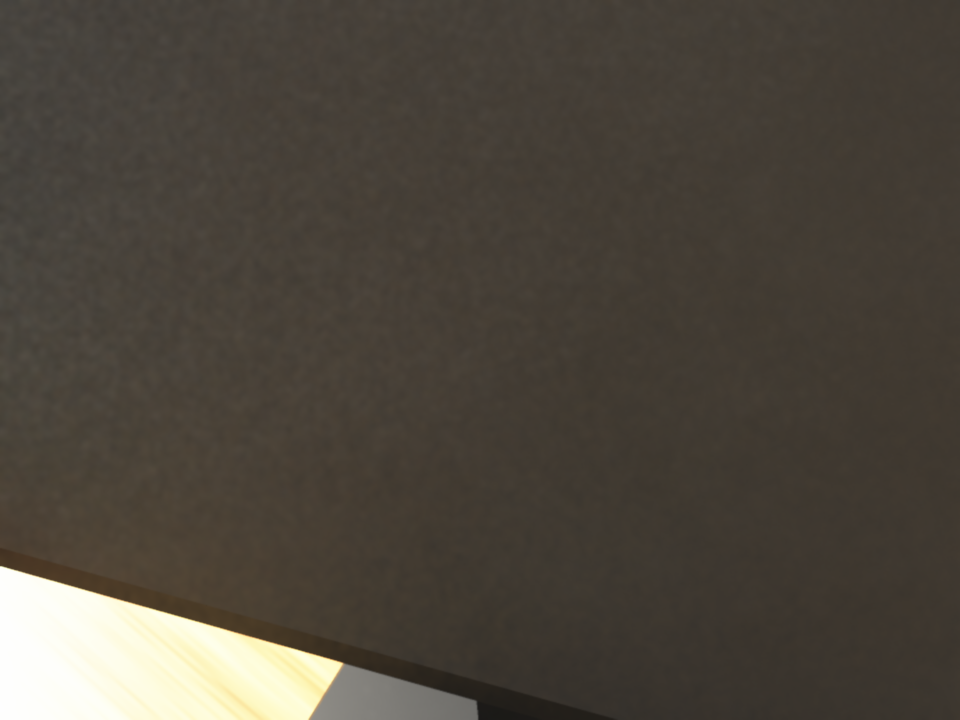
(1) How far into the scene is the surface at 68,582, counting from the camera? Reply in plain English.
Solution: About 77.4 cm.
(2) Depth estimate for the surface at 330,573, please. Reply in plain English.
Solution: About 71.0 cm from the camera.
(3) What is the direct line distance between the surface at 675,595 and the surface at 68,582? Reply in plain English.
Solution: Around 23.9 cm, point to point.
(4) Range to the surface at 431,403? Reply in plain English.
Solution: Roughly 64.1 cm.
(5) Check whether the distance from the camera to the surface at 613,2 is below 90 cm.
Solution: Yes.
(6) So is the surface at 12,585 further from the camera than 36 cm, would you say?
Solution: Yes.
(7) what's the real distance the surface at 431,403 to the surface at 737,659
Reply in plain English.
Solution: roughly 12.1 cm
